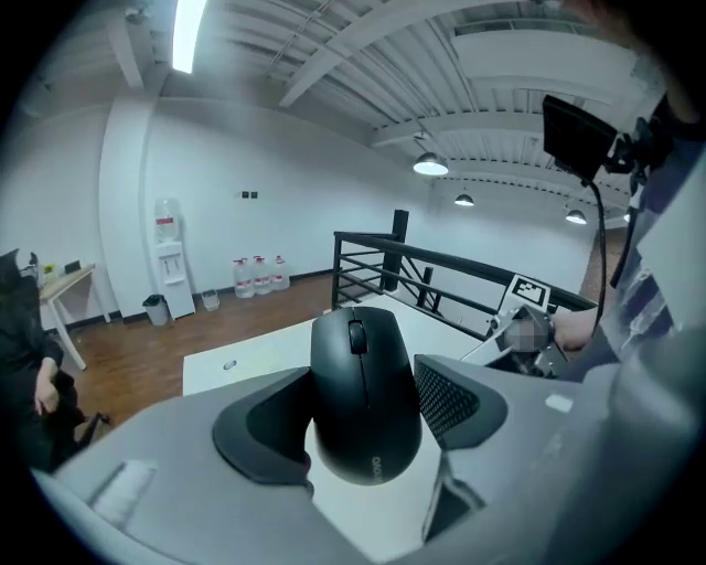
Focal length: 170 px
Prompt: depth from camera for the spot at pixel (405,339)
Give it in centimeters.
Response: Along the camera's viewing axis, the spot at pixel (405,339) is 52.2 cm out.

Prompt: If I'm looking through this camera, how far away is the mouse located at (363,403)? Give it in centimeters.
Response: The depth of the mouse located at (363,403) is 8.4 cm.

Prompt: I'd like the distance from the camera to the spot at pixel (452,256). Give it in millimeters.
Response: Relative to the camera, the spot at pixel (452,256) sits at a depth of 896 mm.

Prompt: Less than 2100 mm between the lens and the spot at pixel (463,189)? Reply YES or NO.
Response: NO

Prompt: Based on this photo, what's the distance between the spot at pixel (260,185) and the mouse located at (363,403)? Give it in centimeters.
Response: A straight line from the spot at pixel (260,185) to the mouse located at (363,403) would be 268.4 cm long.

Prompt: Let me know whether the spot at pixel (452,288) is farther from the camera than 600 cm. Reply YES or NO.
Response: NO

